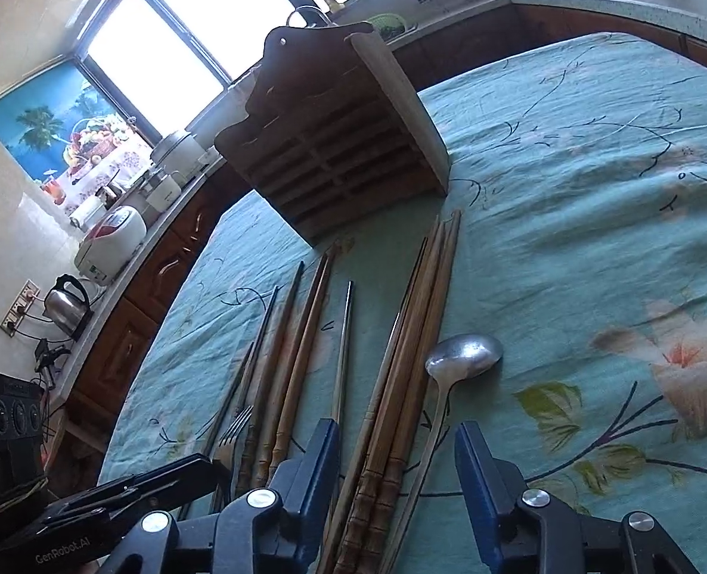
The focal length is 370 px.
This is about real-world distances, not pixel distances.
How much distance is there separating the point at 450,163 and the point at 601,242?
0.561 ft

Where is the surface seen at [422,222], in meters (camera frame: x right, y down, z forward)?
(0.048, -0.047, 0.258)

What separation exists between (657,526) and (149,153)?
2.707 metres

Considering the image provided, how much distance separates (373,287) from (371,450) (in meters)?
0.116

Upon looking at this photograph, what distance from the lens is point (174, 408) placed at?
1.029ft

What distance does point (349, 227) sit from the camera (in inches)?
12.64

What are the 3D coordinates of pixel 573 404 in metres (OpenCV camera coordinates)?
(0.082, 0.042, 0.114)

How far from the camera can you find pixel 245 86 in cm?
172.1

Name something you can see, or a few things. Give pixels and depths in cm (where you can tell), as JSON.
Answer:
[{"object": "rice cooker", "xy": [110, 242], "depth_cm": 115.4}, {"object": "kettle", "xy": [68, 308]}, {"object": "metal spoon", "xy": [462, 358], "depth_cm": 15.1}]

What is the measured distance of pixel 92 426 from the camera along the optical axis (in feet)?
2.935

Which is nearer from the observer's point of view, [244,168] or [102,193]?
[244,168]

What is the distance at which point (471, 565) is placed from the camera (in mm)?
96

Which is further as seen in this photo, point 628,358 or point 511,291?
point 511,291

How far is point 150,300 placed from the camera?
1149 millimetres

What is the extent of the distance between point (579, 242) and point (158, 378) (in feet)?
1.429

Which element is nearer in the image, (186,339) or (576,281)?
(576,281)

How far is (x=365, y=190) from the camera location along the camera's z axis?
0.940 ft

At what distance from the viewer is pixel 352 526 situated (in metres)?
0.126
